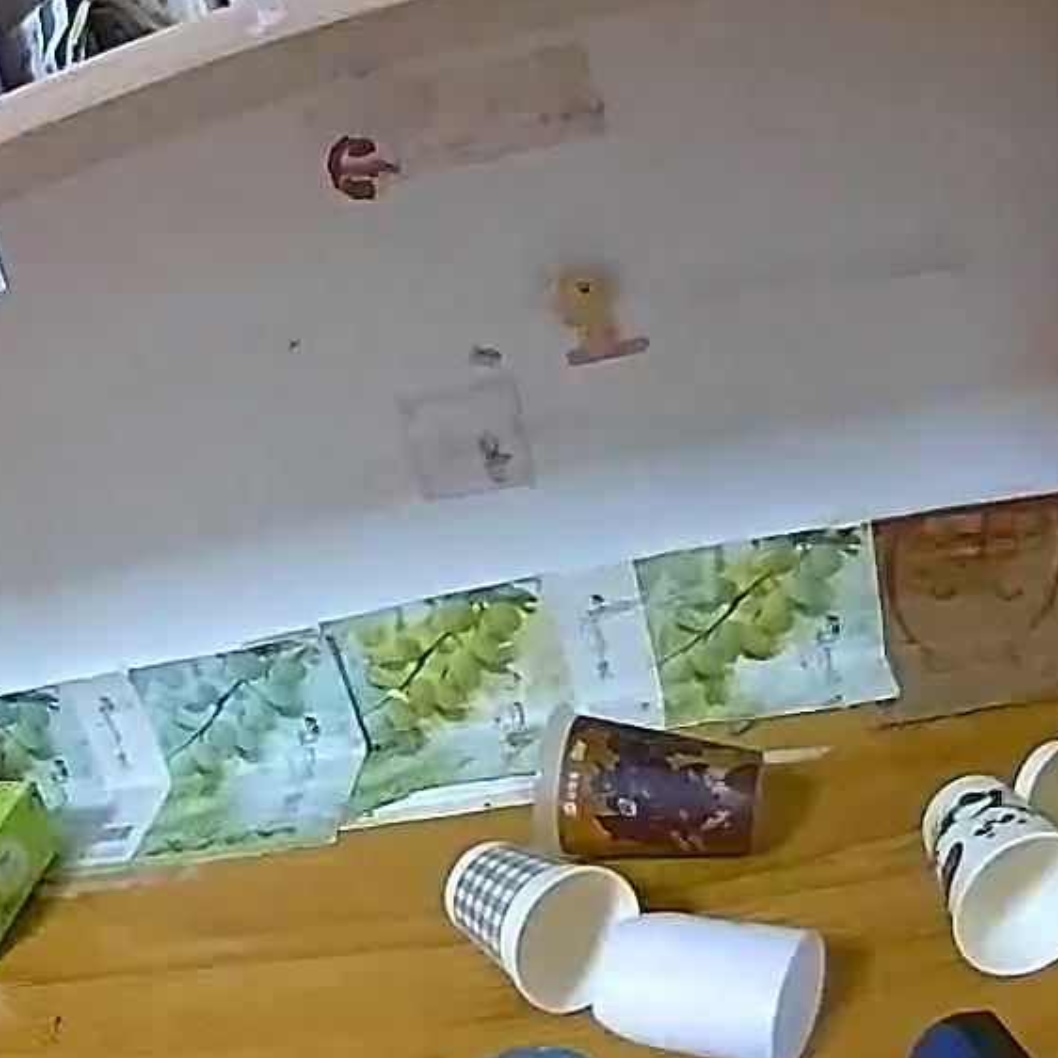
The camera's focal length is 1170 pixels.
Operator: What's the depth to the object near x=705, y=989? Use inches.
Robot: Close to 17.7 inches.
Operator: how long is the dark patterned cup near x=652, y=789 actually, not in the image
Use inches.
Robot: Maybe 4.6 inches.
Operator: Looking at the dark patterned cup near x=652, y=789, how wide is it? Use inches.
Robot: Around 2.6 inches, I'd say.
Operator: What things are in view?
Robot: cups, fruit-pictured packets, a brown packet, a green object, a wooden surface
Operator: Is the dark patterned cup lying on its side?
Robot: Yes, it is lying on its side.
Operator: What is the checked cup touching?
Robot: a white cup
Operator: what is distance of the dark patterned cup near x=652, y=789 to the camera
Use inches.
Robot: About 22.4 inches.
